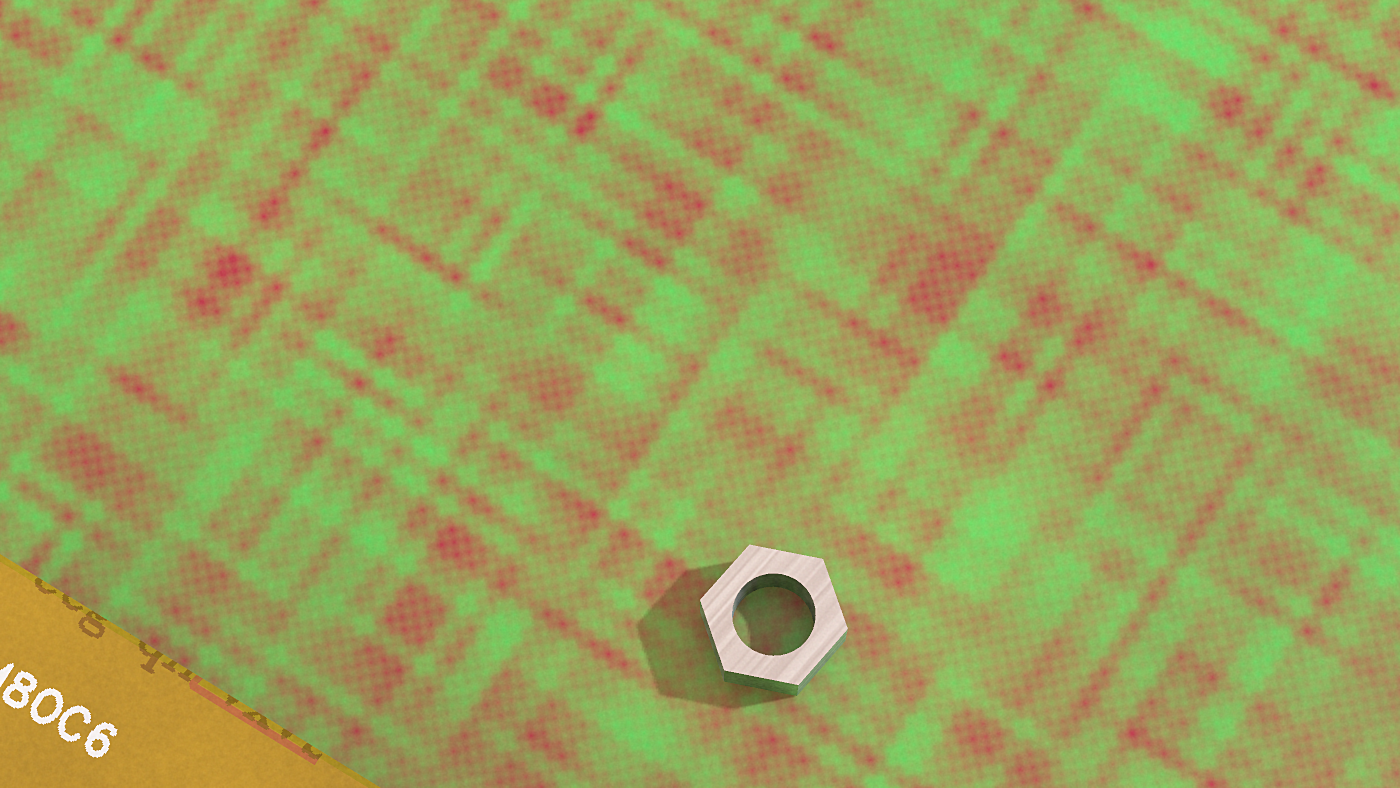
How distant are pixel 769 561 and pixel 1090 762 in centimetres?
4.7

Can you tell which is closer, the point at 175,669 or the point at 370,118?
the point at 175,669

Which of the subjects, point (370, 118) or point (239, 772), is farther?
point (370, 118)

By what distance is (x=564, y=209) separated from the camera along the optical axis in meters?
0.443

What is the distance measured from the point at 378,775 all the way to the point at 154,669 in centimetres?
4.3

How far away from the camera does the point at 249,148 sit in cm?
44.6

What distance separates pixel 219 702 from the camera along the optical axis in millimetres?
391

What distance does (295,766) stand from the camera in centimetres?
38.9

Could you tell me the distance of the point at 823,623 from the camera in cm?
42.1

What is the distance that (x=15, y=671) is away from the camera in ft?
1.285

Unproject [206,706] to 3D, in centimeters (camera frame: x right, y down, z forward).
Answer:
(-5.6, 3.6, 39.1)

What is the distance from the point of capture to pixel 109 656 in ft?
1.287

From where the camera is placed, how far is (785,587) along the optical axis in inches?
16.93

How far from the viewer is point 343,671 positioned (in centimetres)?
42.8

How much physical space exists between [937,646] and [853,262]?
2.01 inches

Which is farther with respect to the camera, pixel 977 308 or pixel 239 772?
pixel 977 308

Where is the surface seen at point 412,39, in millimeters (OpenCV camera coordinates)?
(-38, -46, 449)

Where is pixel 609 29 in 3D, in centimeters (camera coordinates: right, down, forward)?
(-1.2, -4.8, 44.9)

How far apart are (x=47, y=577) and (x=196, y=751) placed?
0.171 ft

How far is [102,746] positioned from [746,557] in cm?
8.3

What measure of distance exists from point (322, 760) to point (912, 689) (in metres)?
0.079
